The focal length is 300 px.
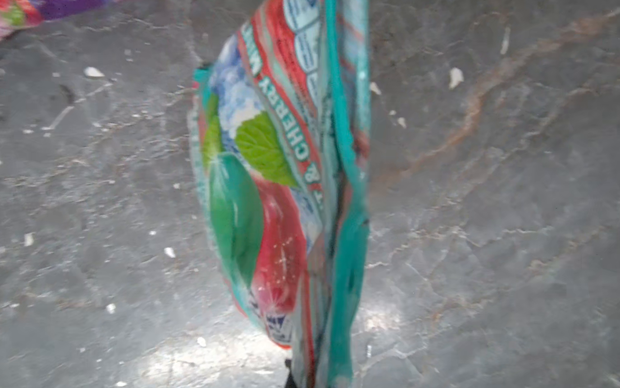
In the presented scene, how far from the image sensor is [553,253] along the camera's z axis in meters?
0.185

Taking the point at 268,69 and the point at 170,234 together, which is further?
the point at 170,234

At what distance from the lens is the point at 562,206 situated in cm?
18.3

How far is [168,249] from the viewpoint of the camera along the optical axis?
7.19 inches

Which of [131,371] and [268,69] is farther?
[131,371]

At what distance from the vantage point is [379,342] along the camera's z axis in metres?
0.189

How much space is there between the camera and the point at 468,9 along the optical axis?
0.175m

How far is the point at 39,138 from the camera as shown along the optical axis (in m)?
0.177

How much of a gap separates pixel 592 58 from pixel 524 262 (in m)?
0.116

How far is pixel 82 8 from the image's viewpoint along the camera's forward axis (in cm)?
15.8

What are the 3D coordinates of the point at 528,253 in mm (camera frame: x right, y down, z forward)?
(135, 35, 185)

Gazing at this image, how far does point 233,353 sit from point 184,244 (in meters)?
0.072

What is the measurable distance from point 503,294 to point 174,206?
20.9cm

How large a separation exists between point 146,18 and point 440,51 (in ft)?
0.547

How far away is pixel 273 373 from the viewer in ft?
0.621

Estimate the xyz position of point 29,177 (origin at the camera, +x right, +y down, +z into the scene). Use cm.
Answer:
(-16.6, -0.9, 17.9)
